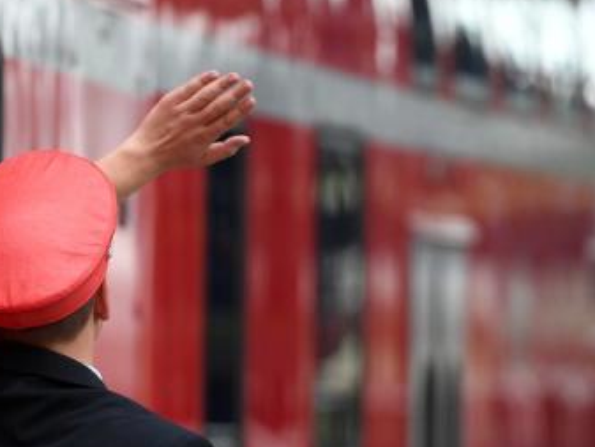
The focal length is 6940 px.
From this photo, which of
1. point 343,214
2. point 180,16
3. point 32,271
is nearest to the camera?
point 32,271

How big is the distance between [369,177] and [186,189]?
3.38 m

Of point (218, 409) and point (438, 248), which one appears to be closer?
point (218, 409)

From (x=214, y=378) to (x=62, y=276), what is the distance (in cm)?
723

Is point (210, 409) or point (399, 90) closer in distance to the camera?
point (210, 409)

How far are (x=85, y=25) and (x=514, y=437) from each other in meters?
8.12

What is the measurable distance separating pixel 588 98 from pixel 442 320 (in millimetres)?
3502

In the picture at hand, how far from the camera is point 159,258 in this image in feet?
45.2

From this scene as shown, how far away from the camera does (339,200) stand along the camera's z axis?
1697cm

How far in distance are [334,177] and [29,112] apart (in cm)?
490

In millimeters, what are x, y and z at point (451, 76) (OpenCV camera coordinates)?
(423, -403, 19087)

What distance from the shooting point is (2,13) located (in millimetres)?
11595

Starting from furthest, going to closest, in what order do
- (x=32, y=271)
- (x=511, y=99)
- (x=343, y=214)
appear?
(x=511, y=99) → (x=343, y=214) → (x=32, y=271)

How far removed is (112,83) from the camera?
43.0 ft

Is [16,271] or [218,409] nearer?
[16,271]

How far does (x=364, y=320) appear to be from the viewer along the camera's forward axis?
57.3 ft

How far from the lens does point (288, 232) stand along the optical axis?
16.0 meters

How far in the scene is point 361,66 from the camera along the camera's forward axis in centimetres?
1723

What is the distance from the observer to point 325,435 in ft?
54.4

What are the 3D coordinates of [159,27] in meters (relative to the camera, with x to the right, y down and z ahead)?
(-0.27, -0.39, 13.77)

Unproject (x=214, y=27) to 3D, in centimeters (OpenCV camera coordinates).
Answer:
(-18, -41, 1464)

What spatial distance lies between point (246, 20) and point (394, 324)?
9.90ft

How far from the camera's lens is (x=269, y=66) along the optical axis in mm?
15572
